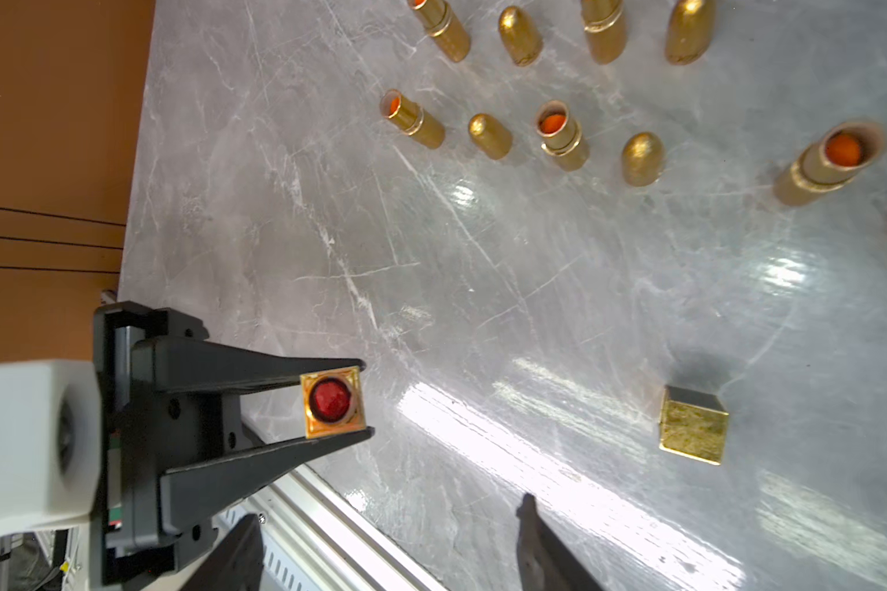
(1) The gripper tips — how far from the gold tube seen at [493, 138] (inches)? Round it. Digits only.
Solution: 9
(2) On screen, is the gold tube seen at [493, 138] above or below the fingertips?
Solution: above
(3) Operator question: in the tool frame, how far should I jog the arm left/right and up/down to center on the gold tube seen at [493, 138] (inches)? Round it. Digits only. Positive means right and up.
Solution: (2, 3)
